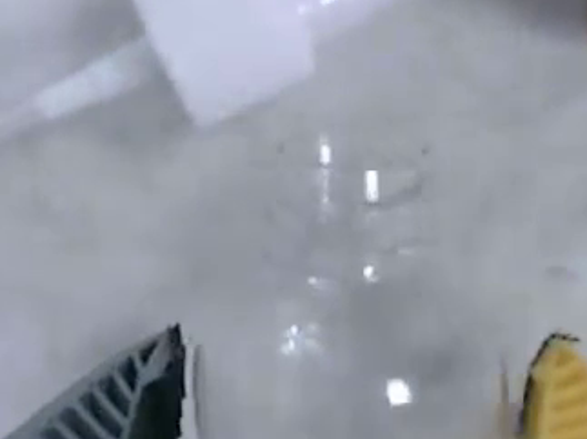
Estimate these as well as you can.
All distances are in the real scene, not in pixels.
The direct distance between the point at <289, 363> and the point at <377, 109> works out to 4.4 centimeters.
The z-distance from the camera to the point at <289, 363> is 13.5 centimeters.
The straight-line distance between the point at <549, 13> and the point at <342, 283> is 5.0 centimeters.
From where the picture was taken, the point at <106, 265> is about 12.8 centimeters away.
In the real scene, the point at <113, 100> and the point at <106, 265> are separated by 2.7 centimeters, point to point.
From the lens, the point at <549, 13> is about 11.7 centimeters away.
